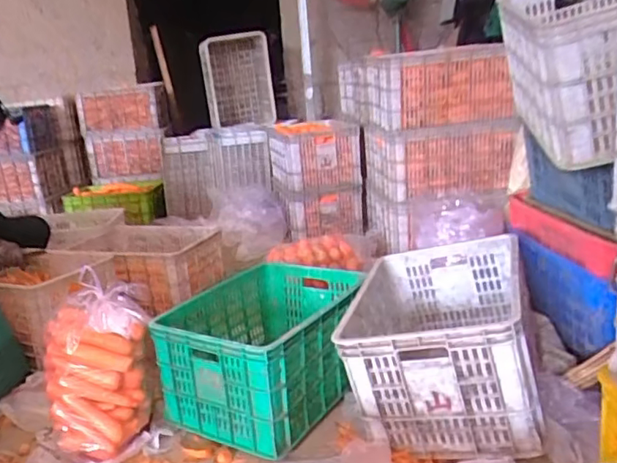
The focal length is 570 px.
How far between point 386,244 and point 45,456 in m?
1.469

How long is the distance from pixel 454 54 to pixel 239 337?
1.301 metres

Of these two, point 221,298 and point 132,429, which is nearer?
point 132,429

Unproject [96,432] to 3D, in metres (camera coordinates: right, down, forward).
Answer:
(-0.450, 0.428, 1.164)

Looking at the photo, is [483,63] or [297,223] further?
[297,223]

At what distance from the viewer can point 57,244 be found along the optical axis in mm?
2257

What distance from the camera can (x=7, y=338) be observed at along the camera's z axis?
1531mm

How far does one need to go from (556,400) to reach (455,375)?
0.812ft

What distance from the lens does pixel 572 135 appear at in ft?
3.718

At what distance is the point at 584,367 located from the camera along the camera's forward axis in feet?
3.988

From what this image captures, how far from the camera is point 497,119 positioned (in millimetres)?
2140

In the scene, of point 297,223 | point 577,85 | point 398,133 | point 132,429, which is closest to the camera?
point 577,85

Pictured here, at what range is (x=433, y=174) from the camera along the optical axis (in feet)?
6.966

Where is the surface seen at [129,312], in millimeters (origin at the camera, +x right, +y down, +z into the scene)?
(-409, 185, 1256)

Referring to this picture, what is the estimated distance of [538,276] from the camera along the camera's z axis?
1.519 m

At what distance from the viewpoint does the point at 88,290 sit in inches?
49.72

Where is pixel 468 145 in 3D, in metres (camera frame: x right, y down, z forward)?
(0.572, -0.310, 2.130)

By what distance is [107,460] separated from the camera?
1147mm

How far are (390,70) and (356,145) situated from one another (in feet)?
1.710

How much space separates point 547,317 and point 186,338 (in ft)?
2.947

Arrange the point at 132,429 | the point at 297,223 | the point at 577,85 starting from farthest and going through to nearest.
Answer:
the point at 297,223
the point at 132,429
the point at 577,85

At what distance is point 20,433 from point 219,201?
171.2cm
